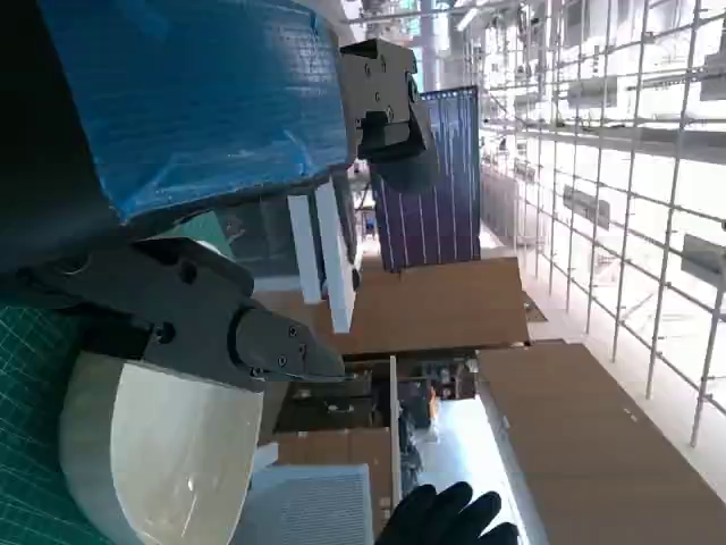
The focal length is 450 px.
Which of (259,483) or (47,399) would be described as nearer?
(47,399)

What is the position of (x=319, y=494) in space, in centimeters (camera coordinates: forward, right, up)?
(113.2, -10.8, -56.0)

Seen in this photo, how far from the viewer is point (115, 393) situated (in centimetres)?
25.4

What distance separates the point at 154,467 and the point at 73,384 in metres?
0.13

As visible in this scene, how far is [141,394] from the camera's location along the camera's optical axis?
348mm

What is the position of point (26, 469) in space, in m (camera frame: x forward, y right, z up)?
(0.236, -0.179, -0.104)

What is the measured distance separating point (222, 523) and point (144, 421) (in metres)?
0.13

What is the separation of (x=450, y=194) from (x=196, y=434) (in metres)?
1.36

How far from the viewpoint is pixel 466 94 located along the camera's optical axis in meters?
1.46

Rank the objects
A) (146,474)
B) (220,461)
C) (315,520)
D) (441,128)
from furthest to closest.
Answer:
(441,128), (315,520), (220,461), (146,474)

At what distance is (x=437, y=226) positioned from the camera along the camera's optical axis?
1.67 metres

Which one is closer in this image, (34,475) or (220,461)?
(34,475)

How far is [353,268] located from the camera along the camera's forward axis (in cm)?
175.2

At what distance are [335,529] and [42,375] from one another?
107.4 cm

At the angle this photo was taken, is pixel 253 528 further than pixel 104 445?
Yes

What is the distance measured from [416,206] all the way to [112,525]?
58.99 inches

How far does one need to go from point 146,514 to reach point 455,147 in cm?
144.1

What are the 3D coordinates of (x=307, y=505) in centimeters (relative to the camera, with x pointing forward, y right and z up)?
(113.5, -13.7, -59.1)

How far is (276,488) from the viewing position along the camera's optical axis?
113.8cm

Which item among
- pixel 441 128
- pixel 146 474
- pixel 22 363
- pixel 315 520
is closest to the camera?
pixel 22 363

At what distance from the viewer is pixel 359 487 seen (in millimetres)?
1135

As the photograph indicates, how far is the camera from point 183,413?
41.1 cm

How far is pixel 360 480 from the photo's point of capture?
3.719 feet
